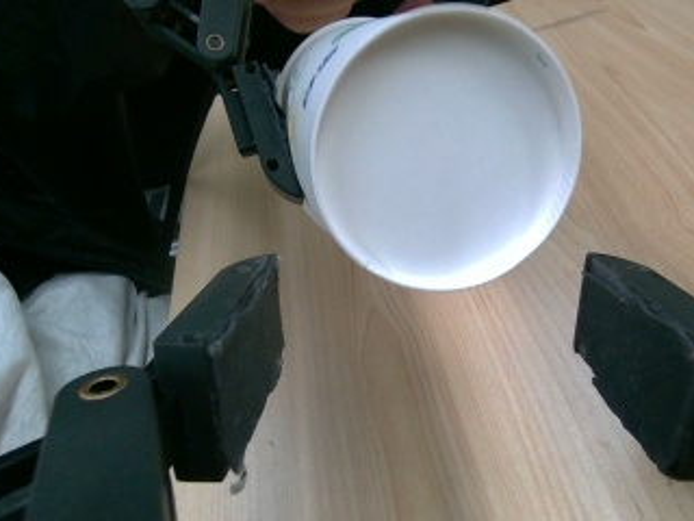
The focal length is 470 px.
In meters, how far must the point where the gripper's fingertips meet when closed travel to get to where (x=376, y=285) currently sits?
0.166

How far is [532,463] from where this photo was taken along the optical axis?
7.52 inches

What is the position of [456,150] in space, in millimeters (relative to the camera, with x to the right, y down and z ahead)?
(23, -23, 99)

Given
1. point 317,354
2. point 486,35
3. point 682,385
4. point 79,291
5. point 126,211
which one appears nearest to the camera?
point 682,385

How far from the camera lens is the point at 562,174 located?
0.333ft

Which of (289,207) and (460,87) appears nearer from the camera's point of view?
(460,87)

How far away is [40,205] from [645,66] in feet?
1.508

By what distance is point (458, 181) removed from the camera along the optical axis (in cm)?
10.2

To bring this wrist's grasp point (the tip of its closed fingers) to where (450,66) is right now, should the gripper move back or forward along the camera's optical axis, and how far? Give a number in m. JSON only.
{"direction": "back", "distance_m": 0.021}

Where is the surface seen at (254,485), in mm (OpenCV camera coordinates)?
(-42, 104, 222)

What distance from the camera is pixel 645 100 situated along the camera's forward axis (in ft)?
1.025

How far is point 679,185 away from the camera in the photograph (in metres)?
0.258

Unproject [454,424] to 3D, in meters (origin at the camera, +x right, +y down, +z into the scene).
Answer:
(0.049, 0.075, 0.211)

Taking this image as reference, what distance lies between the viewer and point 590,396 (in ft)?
0.658

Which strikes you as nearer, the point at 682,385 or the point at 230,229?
the point at 682,385

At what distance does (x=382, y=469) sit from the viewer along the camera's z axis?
0.684 ft

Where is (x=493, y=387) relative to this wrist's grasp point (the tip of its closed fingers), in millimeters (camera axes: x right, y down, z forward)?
(50, 53, 106)

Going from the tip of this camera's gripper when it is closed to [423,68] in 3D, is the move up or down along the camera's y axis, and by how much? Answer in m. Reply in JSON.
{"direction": "up", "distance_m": 0.044}

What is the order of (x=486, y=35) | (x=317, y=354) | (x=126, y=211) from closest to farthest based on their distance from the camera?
1. (x=486, y=35)
2. (x=317, y=354)
3. (x=126, y=211)

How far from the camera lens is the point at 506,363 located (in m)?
0.222

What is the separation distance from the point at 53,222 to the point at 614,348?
368mm

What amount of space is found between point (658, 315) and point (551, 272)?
0.189 meters

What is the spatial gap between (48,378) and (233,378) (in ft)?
0.816

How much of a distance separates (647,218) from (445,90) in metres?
0.219

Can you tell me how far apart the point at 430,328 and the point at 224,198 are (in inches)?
8.09

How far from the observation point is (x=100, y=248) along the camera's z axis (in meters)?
0.364

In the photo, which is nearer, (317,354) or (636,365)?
(636,365)
